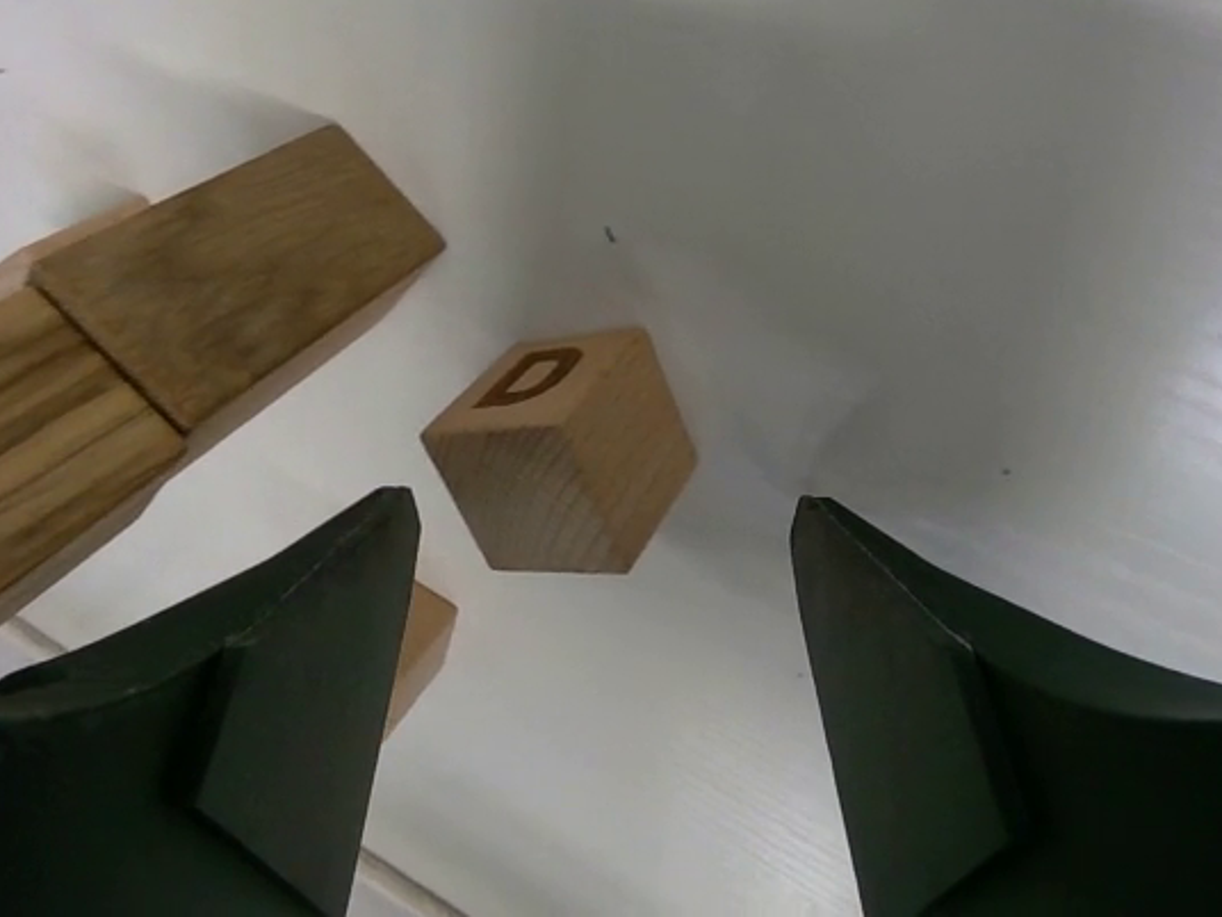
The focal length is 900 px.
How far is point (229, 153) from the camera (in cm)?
17.3
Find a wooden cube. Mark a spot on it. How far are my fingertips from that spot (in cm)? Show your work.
Where the fingertips would meet: pixel (597, 511), depth ~ 14.9 cm
Wooden cube: pixel (564, 459), depth ~ 13.4 cm
Ahead = object depth - fingertip depth = 13.4 - 14.9 = -1.5 cm
Right of the fingertips ~ -0.5 cm
Down from the fingertips ~ -1.0 cm
Distance = sqrt(ahead**2 + right**2 + down**2) = sqrt((-1.5)**2 + (-0.5)**2 + (-1.0)**2) = 1.9 cm
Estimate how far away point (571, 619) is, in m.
0.205
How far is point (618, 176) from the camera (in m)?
0.137
